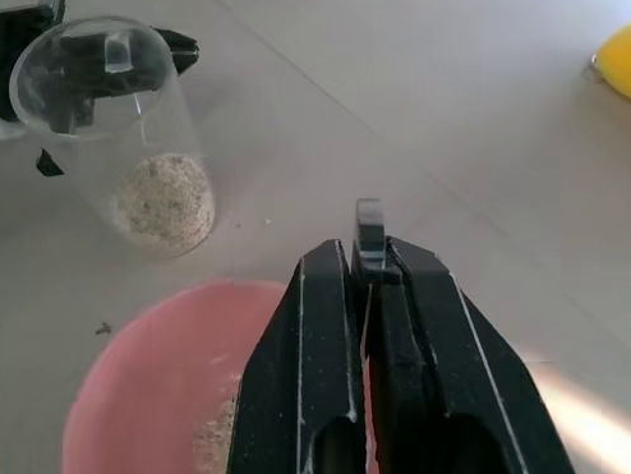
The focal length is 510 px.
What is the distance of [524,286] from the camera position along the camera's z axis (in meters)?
0.277

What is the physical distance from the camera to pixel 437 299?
7.1cm

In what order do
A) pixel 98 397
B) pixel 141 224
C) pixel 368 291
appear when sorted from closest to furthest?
1. pixel 368 291
2. pixel 98 397
3. pixel 141 224

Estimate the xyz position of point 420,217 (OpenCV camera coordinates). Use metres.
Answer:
(0.063, -0.012, 0.302)

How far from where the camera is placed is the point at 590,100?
0.353 meters

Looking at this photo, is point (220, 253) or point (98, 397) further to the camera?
point (220, 253)

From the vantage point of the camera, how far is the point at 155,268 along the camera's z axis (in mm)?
286

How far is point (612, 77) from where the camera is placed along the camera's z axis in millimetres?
351

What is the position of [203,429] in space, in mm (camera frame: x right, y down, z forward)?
(-51, 88, 233)

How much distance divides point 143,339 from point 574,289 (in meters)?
0.223

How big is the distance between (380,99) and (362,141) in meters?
0.042

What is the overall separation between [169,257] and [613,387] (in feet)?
0.790

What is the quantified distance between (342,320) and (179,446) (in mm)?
192

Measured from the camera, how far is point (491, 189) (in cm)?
31.2

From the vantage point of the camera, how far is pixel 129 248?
0.957 ft

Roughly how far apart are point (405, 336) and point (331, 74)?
326 millimetres

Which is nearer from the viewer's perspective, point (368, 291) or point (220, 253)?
point (368, 291)

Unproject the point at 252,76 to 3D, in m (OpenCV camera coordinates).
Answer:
(-0.046, -0.118, 0.363)

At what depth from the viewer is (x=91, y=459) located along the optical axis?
20.0 cm

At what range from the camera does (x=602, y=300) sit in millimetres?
271

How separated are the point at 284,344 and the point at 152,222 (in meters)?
0.218

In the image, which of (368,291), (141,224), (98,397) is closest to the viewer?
(368,291)

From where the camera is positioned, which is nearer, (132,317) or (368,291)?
(368,291)
